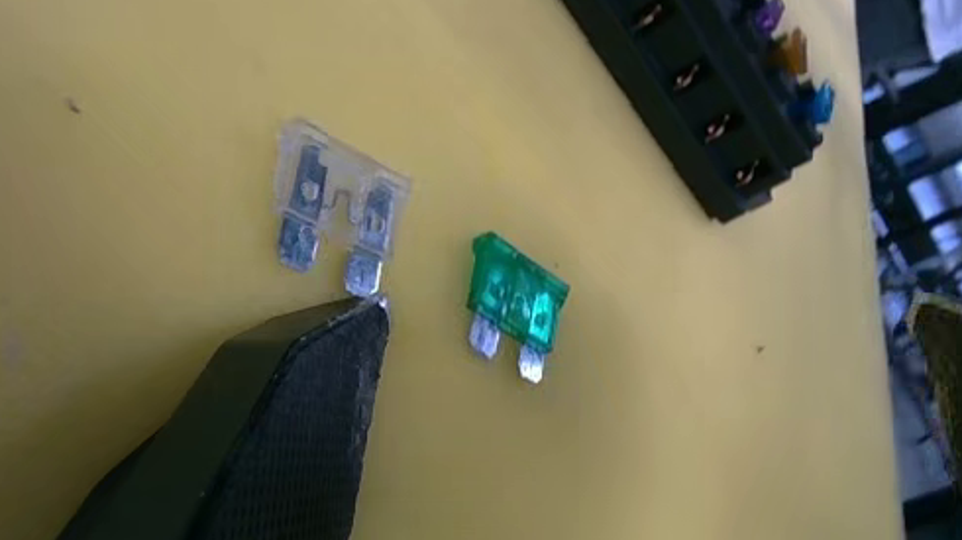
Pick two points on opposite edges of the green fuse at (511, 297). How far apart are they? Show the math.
Actual span ~ 1.8 cm
Endpoints: (494, 358), (524, 254)
Span in the image = sqrt((524 - 494)**2 + (358 - 254)**2) = 108 px
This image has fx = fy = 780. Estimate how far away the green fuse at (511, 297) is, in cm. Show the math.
Depth = focal length * actual span / span in the image = 780 * 1.8 / 108 = 13.0 cm
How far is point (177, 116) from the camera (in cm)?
9.0
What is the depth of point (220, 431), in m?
0.06
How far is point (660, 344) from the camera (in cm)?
16.0
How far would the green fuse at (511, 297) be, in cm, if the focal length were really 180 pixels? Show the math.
Depth = focal length * actual span / span in the image = 180 * 1.8 / 108 = 3.0 cm
